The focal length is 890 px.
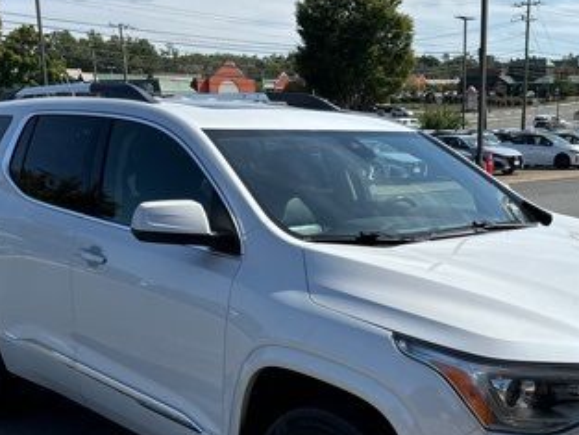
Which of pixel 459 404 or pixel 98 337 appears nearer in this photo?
pixel 459 404

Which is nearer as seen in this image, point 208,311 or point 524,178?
point 208,311

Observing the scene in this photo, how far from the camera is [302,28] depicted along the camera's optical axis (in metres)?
44.5

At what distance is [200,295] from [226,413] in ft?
1.47

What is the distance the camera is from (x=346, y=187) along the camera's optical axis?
12.3 feet

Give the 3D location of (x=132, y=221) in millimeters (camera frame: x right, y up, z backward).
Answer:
(-608, -19, -3567)

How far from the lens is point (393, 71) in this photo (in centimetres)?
4520

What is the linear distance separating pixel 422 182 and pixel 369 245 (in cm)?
96

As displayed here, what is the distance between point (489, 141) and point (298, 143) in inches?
1397

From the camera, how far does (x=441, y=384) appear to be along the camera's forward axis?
2421 mm

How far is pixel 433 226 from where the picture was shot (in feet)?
11.9

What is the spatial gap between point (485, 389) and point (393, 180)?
5.70 feet

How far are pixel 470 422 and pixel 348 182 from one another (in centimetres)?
161

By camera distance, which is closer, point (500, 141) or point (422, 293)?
point (422, 293)

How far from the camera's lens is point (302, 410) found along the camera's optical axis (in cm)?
286

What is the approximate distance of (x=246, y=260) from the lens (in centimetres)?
320

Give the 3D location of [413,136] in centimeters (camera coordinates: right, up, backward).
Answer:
(63, 41, -452)

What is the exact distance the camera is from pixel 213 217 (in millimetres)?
3454

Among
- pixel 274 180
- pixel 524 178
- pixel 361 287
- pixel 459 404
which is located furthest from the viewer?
pixel 524 178

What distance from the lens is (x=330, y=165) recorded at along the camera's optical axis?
3820 mm

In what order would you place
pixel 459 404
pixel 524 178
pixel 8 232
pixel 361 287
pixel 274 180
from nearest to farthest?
pixel 459 404 < pixel 361 287 < pixel 274 180 < pixel 8 232 < pixel 524 178

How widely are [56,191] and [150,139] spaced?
79 cm

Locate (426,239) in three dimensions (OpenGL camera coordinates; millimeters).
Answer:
(525, -84, -3395)
